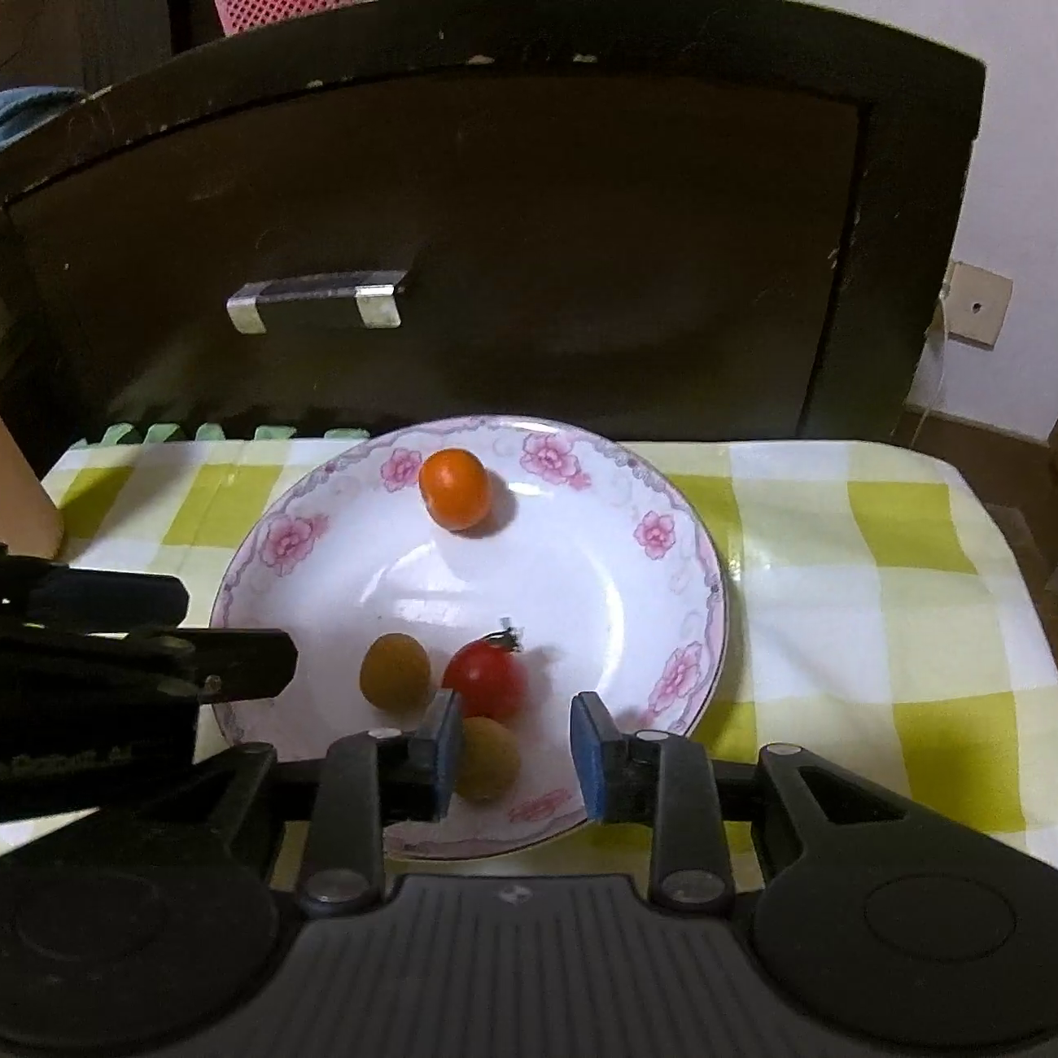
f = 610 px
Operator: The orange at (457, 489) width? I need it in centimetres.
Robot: Approx. 2.8cm
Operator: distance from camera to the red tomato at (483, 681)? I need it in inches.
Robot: Approx. 7.3in
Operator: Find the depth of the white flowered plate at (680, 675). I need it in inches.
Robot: Approx. 7.2in
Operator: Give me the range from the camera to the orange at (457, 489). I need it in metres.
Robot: Approx. 0.233m
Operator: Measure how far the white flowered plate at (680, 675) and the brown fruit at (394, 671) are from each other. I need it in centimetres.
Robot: Approx. 9.2cm
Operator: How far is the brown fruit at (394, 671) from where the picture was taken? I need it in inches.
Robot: Approx. 7.7in
